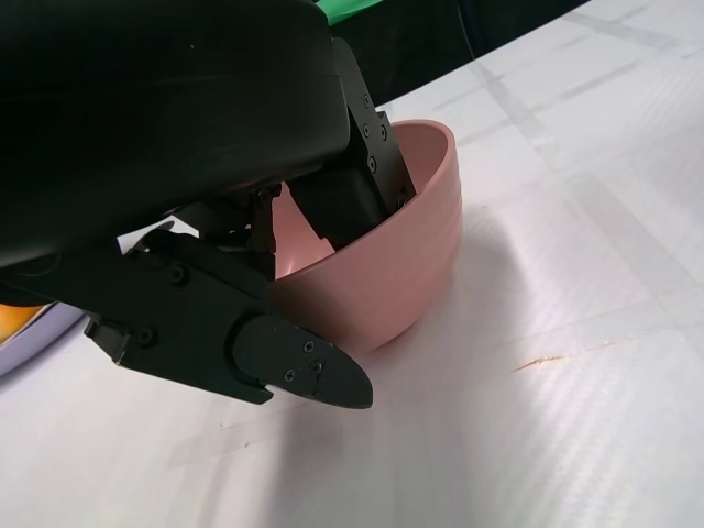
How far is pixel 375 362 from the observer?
0.17 metres

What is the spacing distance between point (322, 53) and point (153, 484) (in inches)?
6.80

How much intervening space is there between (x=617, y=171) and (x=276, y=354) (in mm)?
166

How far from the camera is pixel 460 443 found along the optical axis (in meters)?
0.12

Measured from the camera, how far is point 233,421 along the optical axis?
0.18 m

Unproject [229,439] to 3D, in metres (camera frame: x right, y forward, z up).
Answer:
(-0.051, 0.171, -0.069)

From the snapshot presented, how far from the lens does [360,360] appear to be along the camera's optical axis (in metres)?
0.17

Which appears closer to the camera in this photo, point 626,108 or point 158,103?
point 158,103

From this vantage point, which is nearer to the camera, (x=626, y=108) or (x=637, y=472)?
(x=637, y=472)

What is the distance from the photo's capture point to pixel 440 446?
0.13 metres

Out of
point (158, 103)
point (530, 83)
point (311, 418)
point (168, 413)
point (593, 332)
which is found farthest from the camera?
point (530, 83)

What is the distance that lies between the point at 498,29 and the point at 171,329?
665 mm

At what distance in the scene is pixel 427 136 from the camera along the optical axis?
18.4 cm

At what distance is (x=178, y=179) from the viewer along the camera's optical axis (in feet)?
0.22

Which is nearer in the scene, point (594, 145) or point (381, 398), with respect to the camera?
point (381, 398)

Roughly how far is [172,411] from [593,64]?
32.0 centimetres

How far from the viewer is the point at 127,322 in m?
0.08

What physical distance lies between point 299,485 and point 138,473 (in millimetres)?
86

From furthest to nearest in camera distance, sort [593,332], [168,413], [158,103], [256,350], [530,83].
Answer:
[530,83]
[168,413]
[593,332]
[256,350]
[158,103]

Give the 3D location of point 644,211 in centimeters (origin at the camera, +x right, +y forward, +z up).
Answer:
(10.6, 16.0, 1.9)

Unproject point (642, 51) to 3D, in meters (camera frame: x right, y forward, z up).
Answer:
(0.173, 0.262, 0.129)

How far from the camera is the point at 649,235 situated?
0.493 ft

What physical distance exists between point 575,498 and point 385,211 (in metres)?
0.09
